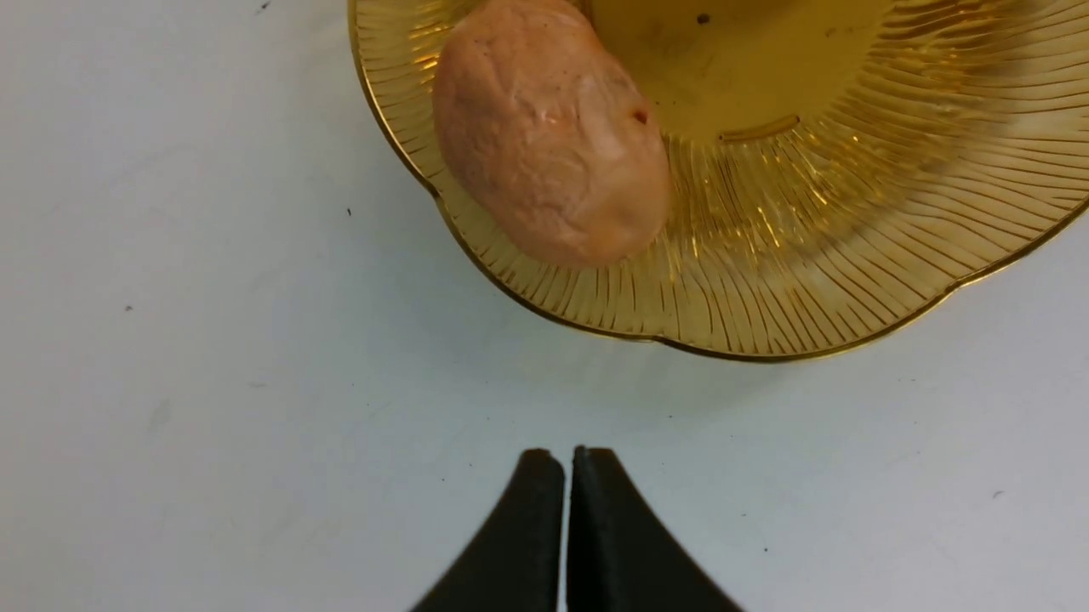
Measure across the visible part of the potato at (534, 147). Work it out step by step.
Real size ≈ 6.0 cm
Opposite edges: (471, 196), (629, 76)
Size in the image = √((629 - 471)² + (196 - 76)²) = 198 px
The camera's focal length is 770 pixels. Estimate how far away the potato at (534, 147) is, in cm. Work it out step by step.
Distance from the camera = focal length · real size / size in the image = 770 · 6.0 / 198 = 23.3 cm
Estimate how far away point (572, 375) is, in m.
0.30
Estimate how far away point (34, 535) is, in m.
0.37
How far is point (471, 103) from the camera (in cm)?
22.8
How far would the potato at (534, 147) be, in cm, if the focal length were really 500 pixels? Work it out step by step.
Distance from the camera = focal length · real size / size in the image = 500 · 6.0 / 198 = 15.2 cm
